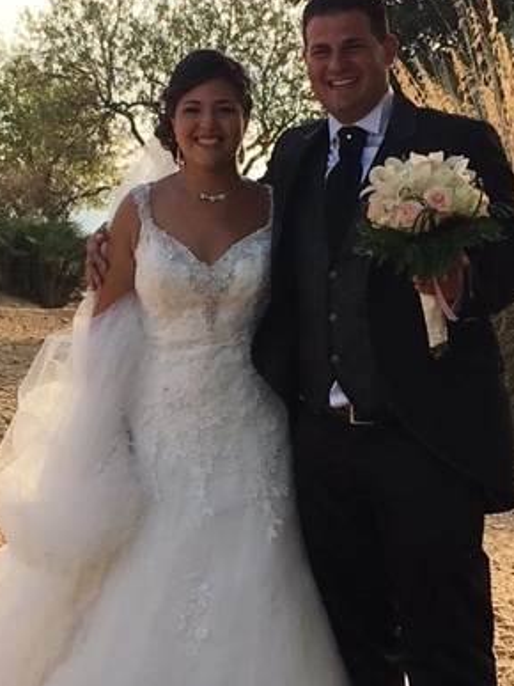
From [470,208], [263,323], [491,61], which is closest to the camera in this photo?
[470,208]

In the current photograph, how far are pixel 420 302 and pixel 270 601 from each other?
35.6 inches

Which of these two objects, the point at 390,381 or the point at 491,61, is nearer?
the point at 390,381

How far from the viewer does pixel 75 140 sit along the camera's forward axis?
30.2 metres

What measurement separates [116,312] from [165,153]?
0.49 m

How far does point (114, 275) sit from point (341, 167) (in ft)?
2.57

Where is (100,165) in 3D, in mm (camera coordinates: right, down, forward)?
(-3372, -3802, 32110)

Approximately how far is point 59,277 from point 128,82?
12692 mm

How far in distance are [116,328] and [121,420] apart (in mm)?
259

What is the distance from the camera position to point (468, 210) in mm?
3177

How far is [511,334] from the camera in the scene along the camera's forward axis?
30.1 feet

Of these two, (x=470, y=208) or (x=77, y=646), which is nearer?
(x=470, y=208)

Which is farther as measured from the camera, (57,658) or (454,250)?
(57,658)

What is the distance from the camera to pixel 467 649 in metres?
3.50

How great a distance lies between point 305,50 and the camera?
141 inches

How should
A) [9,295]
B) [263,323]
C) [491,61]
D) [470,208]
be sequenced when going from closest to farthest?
[470,208]
[263,323]
[491,61]
[9,295]

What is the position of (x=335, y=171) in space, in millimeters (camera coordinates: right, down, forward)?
(191, -415, 3623)

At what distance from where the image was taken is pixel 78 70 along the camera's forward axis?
30267 mm

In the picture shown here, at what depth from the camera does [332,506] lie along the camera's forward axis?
3.68 meters

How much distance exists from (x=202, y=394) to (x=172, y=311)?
9.2 inches

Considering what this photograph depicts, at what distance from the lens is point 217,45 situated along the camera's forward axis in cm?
2996

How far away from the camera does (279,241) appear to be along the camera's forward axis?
371 centimetres

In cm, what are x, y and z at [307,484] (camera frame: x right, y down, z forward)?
(13, 36, 373)
